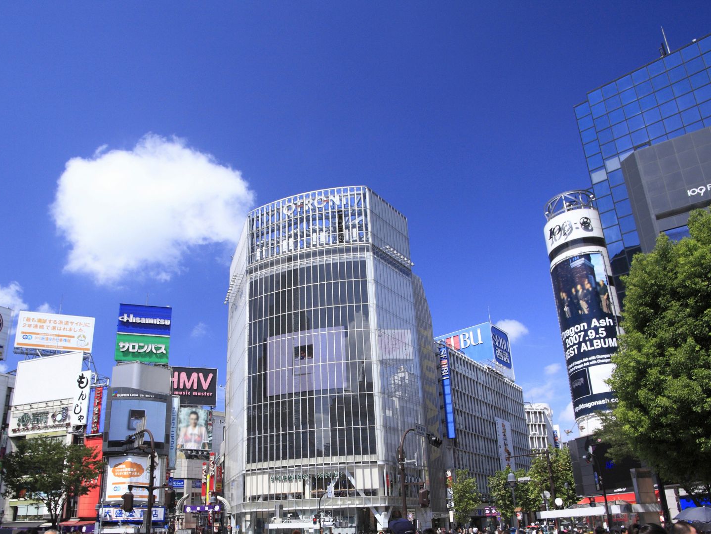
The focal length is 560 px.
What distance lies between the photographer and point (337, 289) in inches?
2359

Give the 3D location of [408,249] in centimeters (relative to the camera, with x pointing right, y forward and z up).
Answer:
(639, 6929, 208)

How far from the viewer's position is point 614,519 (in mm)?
44833

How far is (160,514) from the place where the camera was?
60.5 metres

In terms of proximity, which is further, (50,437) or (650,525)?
(50,437)

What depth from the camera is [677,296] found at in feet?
65.4

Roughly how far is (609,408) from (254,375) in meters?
34.5

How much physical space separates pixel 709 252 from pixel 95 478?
180ft

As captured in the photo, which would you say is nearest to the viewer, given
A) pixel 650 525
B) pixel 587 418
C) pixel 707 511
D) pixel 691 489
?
pixel 650 525

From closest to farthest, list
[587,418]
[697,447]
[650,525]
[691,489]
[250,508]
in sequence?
[650,525], [697,447], [691,489], [587,418], [250,508]

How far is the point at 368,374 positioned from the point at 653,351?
130 feet

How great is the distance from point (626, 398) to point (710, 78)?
133ft

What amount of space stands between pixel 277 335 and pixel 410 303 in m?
16.4

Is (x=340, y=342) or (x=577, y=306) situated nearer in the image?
(x=577, y=306)

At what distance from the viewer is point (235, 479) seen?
62799mm

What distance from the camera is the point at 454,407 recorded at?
80411mm

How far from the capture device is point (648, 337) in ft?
66.3

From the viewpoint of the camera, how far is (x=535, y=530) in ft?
166

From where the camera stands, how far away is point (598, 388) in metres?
45.8

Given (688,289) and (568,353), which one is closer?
(688,289)

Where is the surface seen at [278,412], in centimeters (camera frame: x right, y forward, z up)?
(-800, 5767, -1496)

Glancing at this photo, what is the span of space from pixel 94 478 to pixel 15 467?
728 centimetres

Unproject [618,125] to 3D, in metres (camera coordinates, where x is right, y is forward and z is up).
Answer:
(24.43, 53.85, 13.13)
